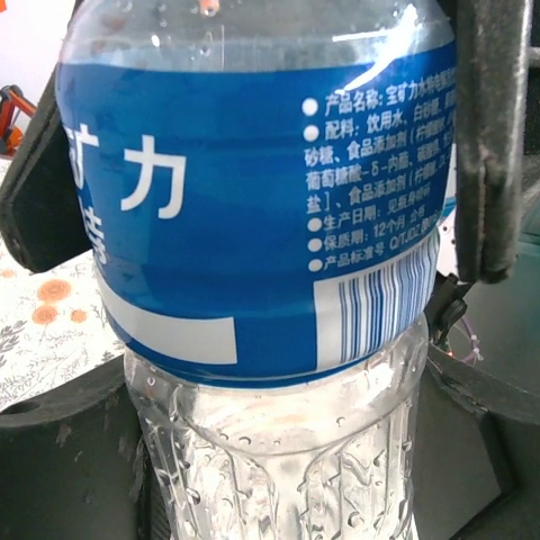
The blue label at (262, 207) measures 5.6 centimetres across.
The straight-line distance between the blue label at (262, 207) and the bottle at (260, 143) is 0.8 centimetres.
The distance from the camera to the bottle at (260, 143) is 5.3 centimetres.
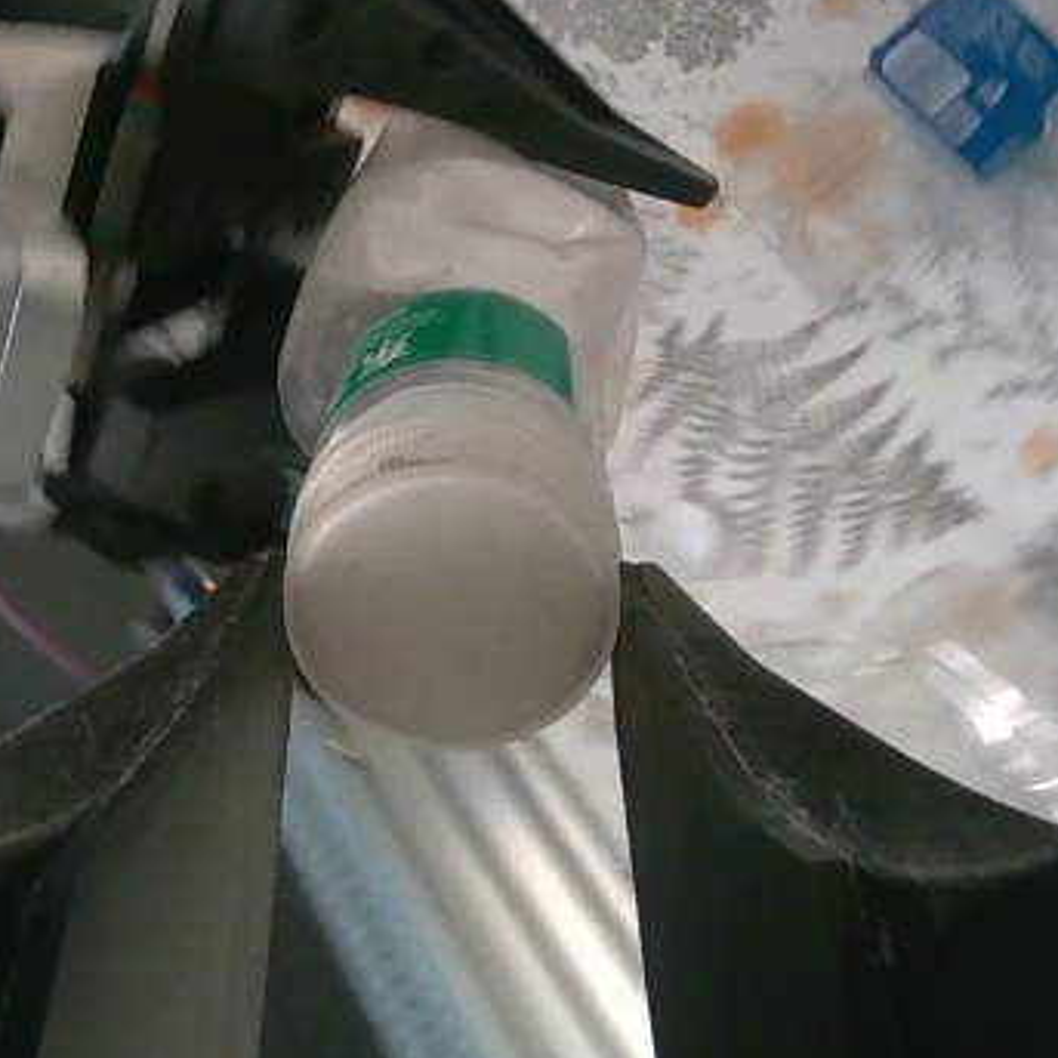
The white bottle cap measures 3.6 centimetres across.
The straight-line distance between the white bottle cap at (454, 550) and the blue label at (976, 72) is 35.4 centimetres.
The distance from the camera to the blue label is 41.1 centimetres.
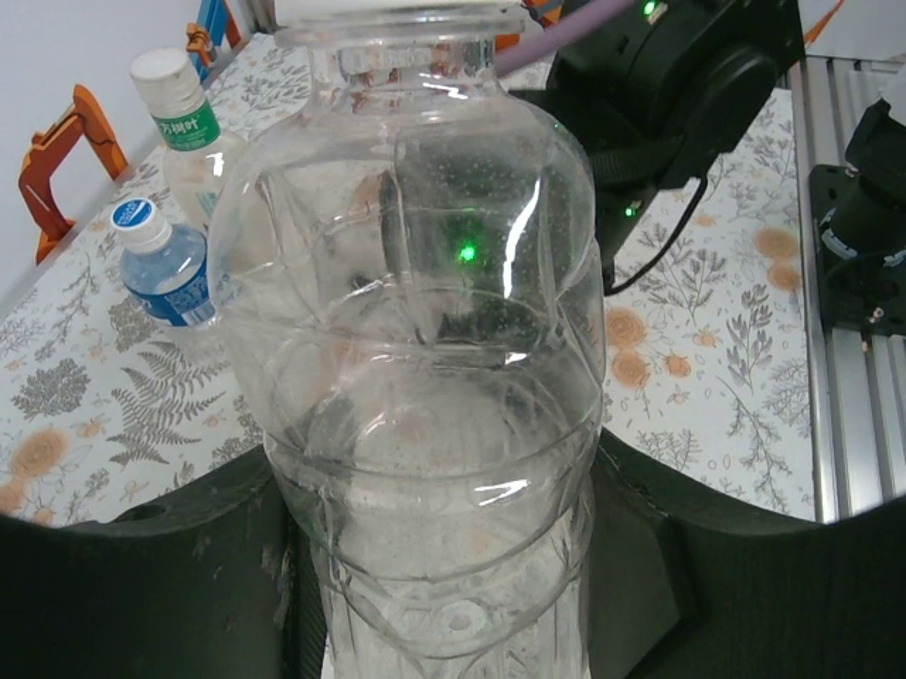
The white cap at (139, 225) measures 3.0 centimetres across.
The distance from the camera to the white cap at (139, 225) is 35.0 centimetres.
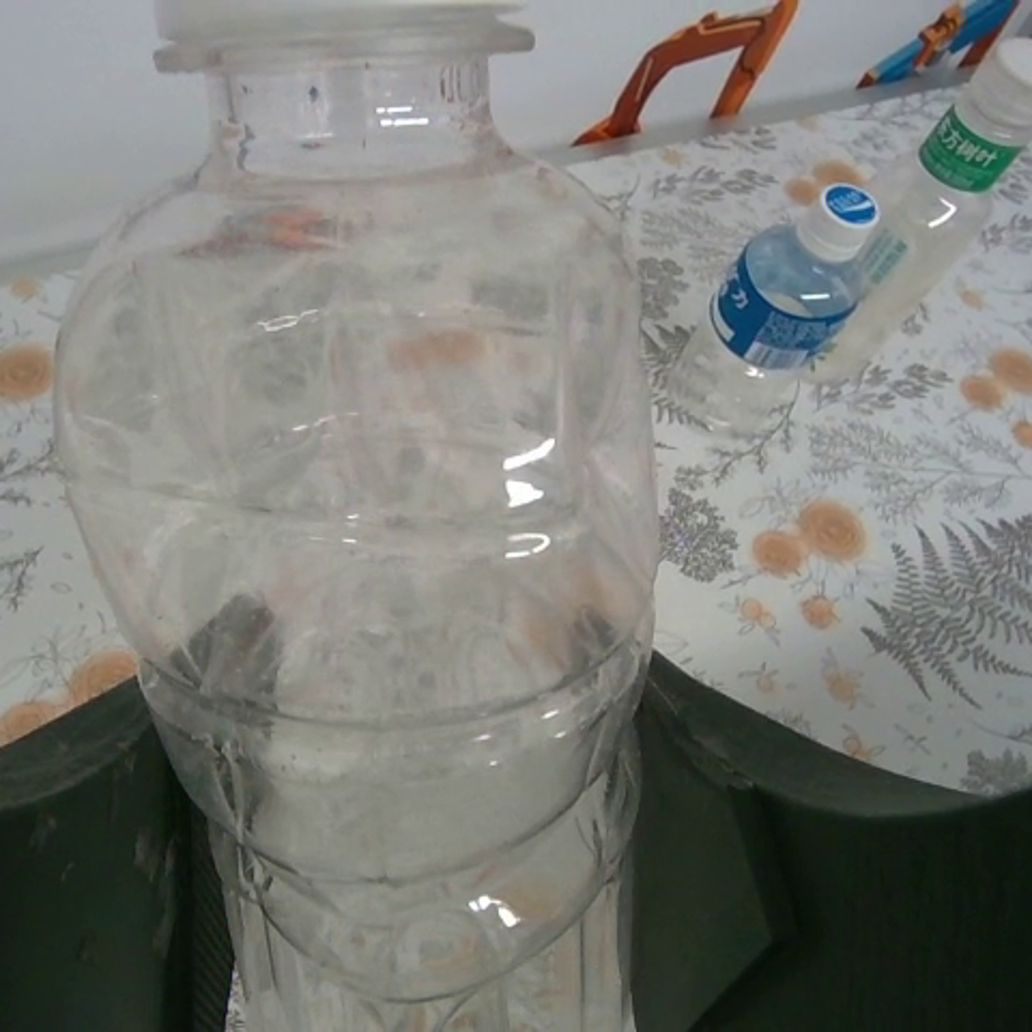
The blue-labelled bottle measures 6.3 centimetres across.
The distance from the camera to the white cap at (835, 231) is 39.2 centimetres.
